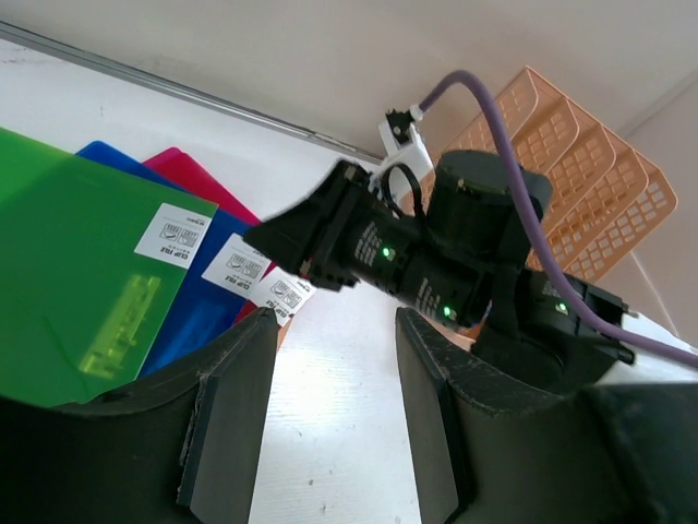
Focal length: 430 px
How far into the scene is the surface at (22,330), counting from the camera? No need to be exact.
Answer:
33cm
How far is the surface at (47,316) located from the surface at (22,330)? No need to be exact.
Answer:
2cm
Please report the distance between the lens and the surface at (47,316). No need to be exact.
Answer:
34cm
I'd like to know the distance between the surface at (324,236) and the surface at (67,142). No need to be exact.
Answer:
35cm
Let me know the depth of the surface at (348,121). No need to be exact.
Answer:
71cm
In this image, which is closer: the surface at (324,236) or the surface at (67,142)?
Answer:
the surface at (324,236)
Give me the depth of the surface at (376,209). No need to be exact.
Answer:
30cm
